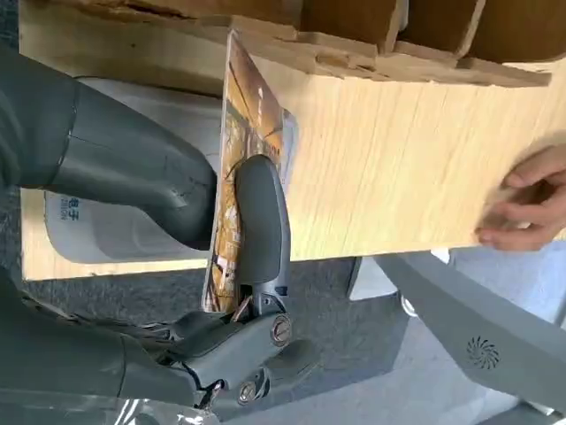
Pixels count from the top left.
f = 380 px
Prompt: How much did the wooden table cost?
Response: I can't tell its price from a photo.

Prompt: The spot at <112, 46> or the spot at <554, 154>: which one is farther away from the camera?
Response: the spot at <554, 154>

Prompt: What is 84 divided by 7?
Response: 12

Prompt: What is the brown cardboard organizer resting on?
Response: The brown cardboard organizer is on the wooden table.

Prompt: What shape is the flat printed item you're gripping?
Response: Rectangular

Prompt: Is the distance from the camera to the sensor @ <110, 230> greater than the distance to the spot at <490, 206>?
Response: no

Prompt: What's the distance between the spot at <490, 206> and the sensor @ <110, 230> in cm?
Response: 38.0 cm

